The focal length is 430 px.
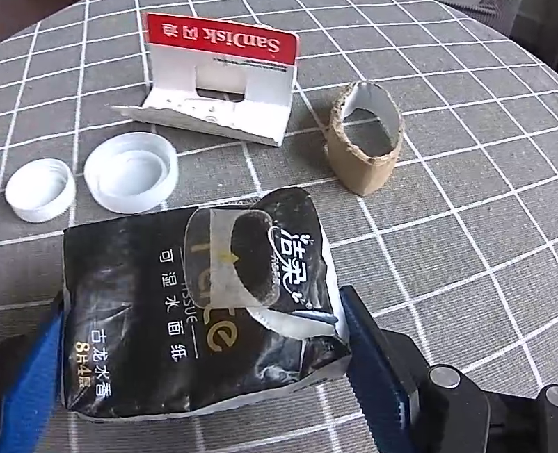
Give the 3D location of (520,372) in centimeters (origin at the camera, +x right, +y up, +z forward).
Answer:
(9.3, -5.6, 13.7)

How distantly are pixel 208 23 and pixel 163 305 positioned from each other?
0.449 feet

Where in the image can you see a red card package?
(220, 73)

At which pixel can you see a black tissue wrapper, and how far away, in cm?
(194,314), 10.2 cm

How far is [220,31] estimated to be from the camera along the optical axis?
0.181 metres

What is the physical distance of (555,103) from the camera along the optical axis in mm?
240

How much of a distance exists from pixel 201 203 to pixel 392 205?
82mm

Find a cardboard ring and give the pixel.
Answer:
[366,143]

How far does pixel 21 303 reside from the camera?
14.1 centimetres

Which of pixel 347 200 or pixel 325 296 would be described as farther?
pixel 347 200

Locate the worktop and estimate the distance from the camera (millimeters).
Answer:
[518,267], 164 millimeters

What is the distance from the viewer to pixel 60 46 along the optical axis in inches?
9.79

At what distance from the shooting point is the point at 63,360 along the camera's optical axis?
3.69 inches

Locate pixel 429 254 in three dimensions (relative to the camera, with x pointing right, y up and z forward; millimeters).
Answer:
(62, -12, 167)

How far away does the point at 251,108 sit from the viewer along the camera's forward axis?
0.694 ft

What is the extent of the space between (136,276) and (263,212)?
38 millimetres

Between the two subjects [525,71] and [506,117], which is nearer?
[506,117]

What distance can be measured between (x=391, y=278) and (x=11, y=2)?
2091mm

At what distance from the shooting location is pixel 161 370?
0.095 metres

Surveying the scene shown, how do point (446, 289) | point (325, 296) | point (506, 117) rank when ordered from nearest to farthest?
point (325, 296), point (446, 289), point (506, 117)

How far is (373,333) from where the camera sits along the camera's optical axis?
0.325 feet
